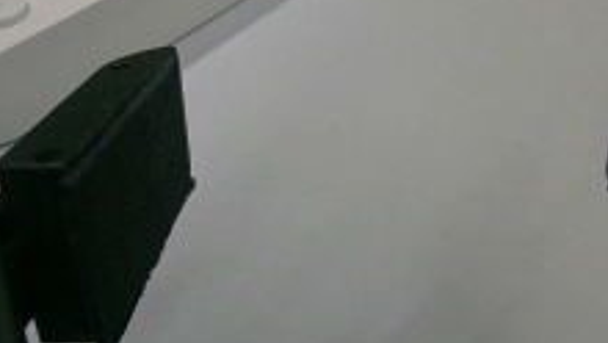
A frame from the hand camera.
Prompt: What's the z-distance of the spot at pixel (344, 73) from the camera? (Unit: centimeters)
Response: about 20.9 centimeters

Prompt: Estimate, in the real 3D scene, the distance from the spot at pixel (280, 84) to the spot at pixel (222, 84). (Unit: centimeters)
Response: about 2.0 centimeters

Prompt: I'm wondering how far the spot at pixel (42, 280) is from the spot at pixel (344, 73). (Unit: centimeters)
Response: about 14.6 centimeters

Prompt: Which of the two, the spot at pixel (520, 200) or the spot at pixel (125, 45), is further from the camera?
Response: the spot at pixel (125, 45)

Prompt: Based on this photo, what's the distance between the spot at pixel (252, 308) and the spot at pixel (520, 200)? (Unit: centimeters)
Response: about 8.2 centimeters

Prompt: Relative to the camera, is the spot at pixel (252, 308) farther off than the spot at pixel (222, 84)?
Response: no

Prompt: From where this photo was taken, how far away is the spot at pixel (42, 280)? (Unit: centimeters)
Response: about 7.9 centimeters

Prompt: Can you tell how far the spot at pixel (280, 84) is from the camera? (Unit: centimeters)
Response: about 20.6 centimeters

